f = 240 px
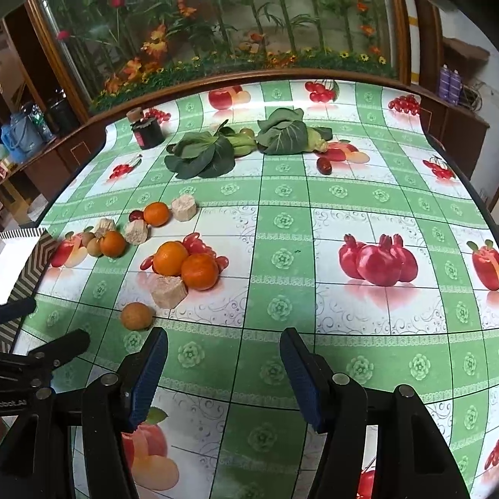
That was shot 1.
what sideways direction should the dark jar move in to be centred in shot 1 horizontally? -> right
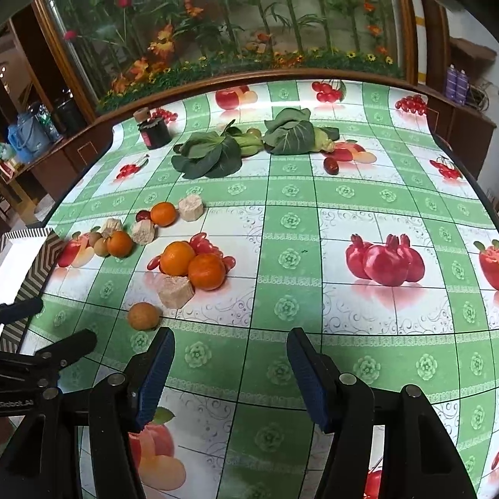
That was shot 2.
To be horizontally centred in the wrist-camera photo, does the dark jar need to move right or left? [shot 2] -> right
